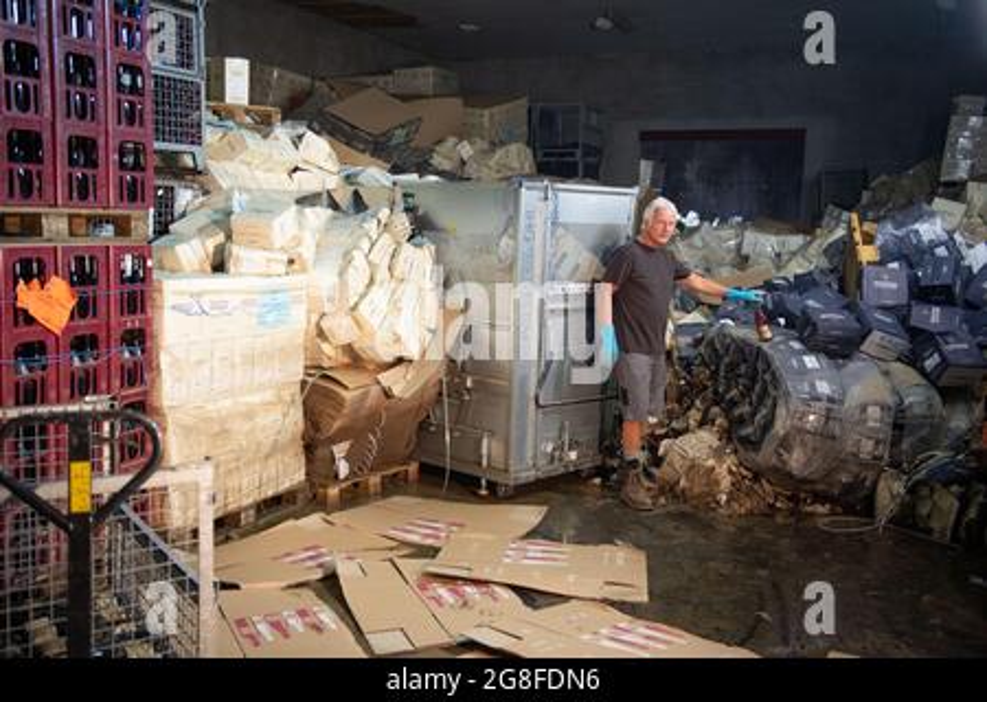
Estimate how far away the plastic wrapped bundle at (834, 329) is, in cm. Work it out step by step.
Endpoints: (797, 331), (863, 331)
Real span ≈ 37.3 cm
Span in pixels = 863 - 797 = 66 px
Focal length ≈ 890 px
Depth = focal length · real span / span in pixels = 890 · 37.3 / 66 = 503.0 cm
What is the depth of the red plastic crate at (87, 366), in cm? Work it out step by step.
Endpoints: (75, 322), (75, 401)
Real span ≈ 28.5 cm
Span in pixels = 401 - 322 = 79 px
Depth = focal length · real span / span in pixels = 890 · 28.5 / 79 = 321.1 cm
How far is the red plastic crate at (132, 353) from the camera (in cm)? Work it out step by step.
Endpoints: (128, 319), (128, 397)
Real span ≈ 30.0 cm
Span in pixels = 397 - 319 = 78 px
Depth = focal length · real span / span in pixels = 890 · 30.0 / 78 = 342.3 cm
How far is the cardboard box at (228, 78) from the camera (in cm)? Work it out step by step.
Endpoints: (228, 57), (228, 104)
Real span ≈ 30.5 cm
Span in pixels = 104 - 57 = 47 px
Depth = focal length · real span / span in pixels = 890 · 30.5 / 47 = 577.6 cm
